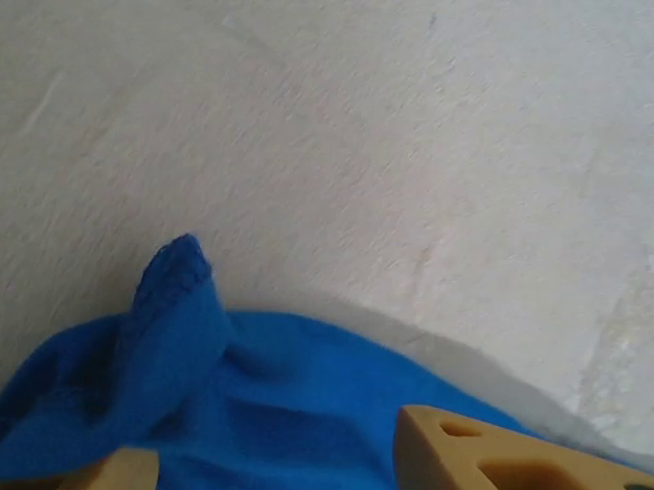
Q1. Right or left: which way to slide the gripper toward the small peak at (177, 278)?
A1. left

Q2. From the camera, how far is the small peak at (177, 278)? [centimeters] A rough figure will do. Just the number.
A2. 8

